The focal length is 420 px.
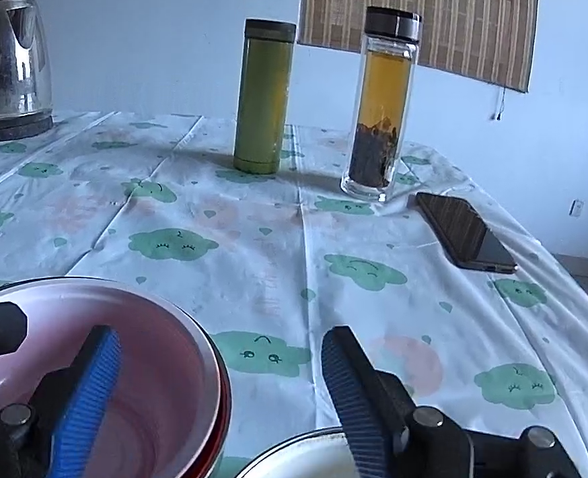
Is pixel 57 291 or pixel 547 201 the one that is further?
pixel 547 201

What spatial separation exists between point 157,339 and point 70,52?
195.3 centimetres

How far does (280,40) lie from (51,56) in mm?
1722

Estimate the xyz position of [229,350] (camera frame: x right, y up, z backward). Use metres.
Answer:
(-0.036, -0.065, -0.233)

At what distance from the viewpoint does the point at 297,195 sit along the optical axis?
1.486 ft

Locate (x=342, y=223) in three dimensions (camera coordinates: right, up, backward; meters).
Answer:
(0.048, 0.015, -0.405)

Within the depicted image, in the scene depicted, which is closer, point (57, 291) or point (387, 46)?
point (57, 291)

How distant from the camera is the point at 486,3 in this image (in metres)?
1.57

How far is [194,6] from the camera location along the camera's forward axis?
1.54 metres

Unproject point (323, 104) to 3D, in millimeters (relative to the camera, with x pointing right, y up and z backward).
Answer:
(147, 596, -1793)

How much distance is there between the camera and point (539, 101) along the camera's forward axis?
5.828 feet

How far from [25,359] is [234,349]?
119mm

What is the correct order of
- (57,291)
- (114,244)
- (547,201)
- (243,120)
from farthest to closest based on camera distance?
(547,201) → (243,120) → (114,244) → (57,291)

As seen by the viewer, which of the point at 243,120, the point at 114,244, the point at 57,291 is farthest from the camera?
the point at 243,120

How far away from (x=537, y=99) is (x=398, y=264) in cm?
197.9

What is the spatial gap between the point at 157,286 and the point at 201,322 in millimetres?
48

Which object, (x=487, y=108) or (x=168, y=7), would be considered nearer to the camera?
(x=168, y=7)

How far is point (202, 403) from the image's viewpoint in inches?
4.78

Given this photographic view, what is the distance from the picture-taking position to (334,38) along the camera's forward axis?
1679 millimetres

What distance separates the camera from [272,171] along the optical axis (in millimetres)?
511

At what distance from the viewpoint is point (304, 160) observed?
1.874ft

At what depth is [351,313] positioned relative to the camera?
0.28m

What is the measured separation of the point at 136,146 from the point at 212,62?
4.256 feet
